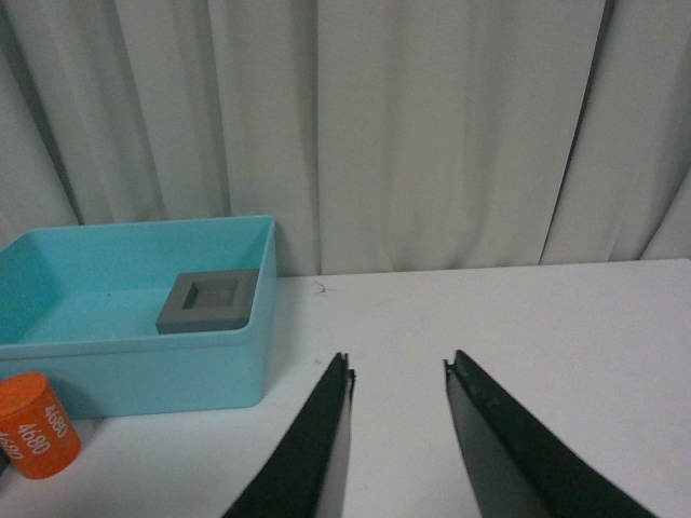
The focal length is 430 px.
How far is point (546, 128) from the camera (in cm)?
50.0
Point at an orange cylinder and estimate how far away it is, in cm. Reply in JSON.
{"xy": [39, 439], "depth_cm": 34.0}
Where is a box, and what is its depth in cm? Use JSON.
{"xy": [84, 290], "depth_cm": 58.9}
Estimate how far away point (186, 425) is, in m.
0.401
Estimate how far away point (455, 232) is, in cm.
59.3
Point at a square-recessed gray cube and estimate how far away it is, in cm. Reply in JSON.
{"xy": [207, 301], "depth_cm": 44.5}
